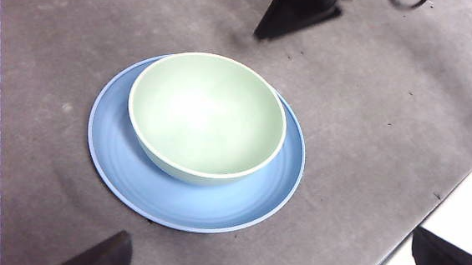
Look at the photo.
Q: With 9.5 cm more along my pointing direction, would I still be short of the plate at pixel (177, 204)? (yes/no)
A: Yes
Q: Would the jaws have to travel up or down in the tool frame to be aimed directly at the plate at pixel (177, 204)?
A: Down
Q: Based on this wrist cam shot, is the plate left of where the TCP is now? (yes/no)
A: Yes
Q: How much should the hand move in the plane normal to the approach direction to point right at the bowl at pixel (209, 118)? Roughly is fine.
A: Left 7 cm, down 4 cm
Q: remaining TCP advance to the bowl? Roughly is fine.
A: 27 cm
